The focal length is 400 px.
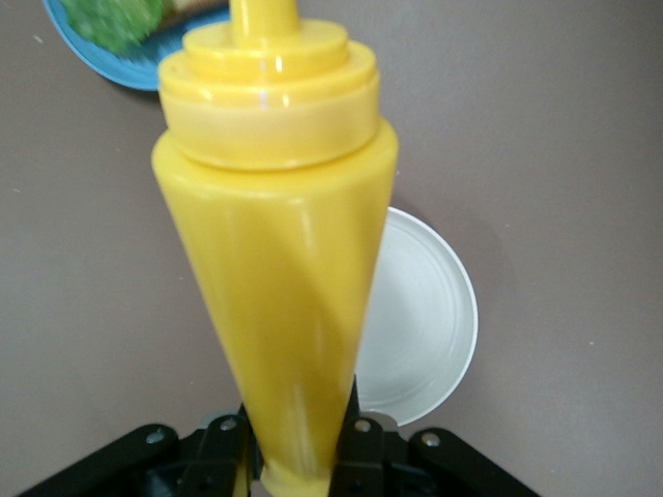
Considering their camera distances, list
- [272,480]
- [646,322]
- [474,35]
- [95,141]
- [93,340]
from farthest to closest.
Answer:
[93,340] > [95,141] > [646,322] > [474,35] > [272,480]

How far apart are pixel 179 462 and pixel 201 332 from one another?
284mm

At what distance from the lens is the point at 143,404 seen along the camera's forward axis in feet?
1.314

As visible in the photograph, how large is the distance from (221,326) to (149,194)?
313 millimetres

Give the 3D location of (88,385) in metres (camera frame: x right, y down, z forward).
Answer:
(-0.250, 0.138, 0.405)

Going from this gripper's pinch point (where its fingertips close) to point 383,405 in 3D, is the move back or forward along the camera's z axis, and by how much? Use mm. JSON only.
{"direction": "forward", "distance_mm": 186}

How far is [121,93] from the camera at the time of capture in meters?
0.347

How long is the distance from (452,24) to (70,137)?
34.1 centimetres

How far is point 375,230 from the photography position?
21.2 cm

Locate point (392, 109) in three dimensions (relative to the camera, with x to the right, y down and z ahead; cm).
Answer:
(4.6, -11.3, 32.0)

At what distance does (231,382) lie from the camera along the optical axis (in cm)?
38.4

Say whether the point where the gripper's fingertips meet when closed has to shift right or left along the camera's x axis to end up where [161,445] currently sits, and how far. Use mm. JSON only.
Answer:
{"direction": "left", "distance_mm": 35}

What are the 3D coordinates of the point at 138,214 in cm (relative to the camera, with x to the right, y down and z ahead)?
(-17.9, -3.2, 36.5)

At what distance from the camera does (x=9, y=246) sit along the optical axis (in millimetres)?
388

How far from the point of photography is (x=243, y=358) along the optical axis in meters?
0.092

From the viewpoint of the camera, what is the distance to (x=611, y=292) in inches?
12.70

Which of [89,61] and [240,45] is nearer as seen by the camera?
[240,45]

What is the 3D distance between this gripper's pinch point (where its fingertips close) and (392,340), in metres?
0.195

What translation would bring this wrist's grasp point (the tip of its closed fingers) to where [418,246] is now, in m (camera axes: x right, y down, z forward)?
(0.079, -0.062, 0.161)

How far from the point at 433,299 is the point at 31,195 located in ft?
1.256

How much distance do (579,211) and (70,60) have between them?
44.7cm

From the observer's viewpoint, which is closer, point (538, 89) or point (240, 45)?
point (240, 45)

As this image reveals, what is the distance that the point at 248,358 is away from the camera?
91 mm

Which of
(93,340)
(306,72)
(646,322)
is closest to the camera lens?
(306,72)

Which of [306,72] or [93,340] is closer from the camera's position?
[306,72]

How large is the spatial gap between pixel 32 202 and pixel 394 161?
0.354 m

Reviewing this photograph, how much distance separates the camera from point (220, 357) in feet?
1.248
